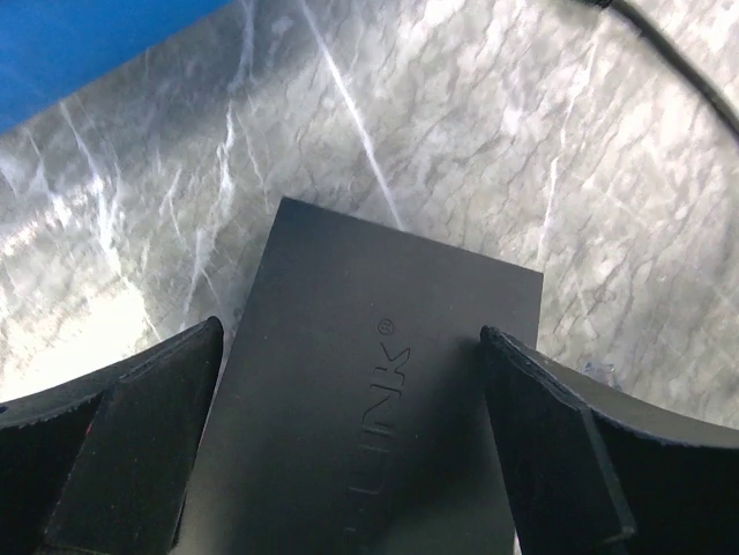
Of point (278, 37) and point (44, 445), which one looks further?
point (278, 37)

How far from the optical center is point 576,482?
8.0 cm

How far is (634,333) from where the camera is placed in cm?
22.9

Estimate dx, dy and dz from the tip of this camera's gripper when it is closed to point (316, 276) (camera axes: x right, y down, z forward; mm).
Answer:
(-11, -19, 2)

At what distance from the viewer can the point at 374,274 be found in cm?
15.5

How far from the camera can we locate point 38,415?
0.237 ft

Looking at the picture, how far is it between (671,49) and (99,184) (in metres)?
0.274

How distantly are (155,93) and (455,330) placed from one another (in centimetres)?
13.9

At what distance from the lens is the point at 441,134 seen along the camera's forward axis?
19.6 cm

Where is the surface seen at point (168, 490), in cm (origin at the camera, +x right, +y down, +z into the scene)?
(-5.0, 5.2, 11.1)

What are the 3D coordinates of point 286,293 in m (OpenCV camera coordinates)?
(-0.026, 0.004, 0.148)

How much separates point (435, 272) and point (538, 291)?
0.131ft

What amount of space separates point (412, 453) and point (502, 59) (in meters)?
0.173

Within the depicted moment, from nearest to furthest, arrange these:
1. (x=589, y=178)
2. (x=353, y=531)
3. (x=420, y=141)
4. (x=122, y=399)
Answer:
(x=122, y=399), (x=353, y=531), (x=420, y=141), (x=589, y=178)

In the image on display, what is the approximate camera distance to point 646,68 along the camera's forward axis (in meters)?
0.225

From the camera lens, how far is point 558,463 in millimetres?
87

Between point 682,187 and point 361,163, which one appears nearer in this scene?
point 361,163

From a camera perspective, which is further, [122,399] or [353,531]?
[353,531]

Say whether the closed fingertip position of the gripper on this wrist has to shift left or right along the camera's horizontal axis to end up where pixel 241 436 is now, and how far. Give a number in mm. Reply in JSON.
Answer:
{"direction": "left", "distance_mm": 32}

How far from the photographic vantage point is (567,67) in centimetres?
21.3

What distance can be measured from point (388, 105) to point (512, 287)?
0.091 metres

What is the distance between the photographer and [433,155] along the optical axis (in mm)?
196

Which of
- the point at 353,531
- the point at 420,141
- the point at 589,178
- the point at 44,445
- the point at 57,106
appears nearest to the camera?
the point at 44,445

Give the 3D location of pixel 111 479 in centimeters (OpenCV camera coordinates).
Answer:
(-5.0, 3.8, 8.7)

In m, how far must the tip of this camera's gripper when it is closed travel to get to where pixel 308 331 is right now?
0.014

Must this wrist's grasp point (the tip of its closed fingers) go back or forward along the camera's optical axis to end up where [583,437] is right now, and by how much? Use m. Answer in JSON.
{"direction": "back", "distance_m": 0.072}

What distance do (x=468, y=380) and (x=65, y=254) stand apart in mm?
148
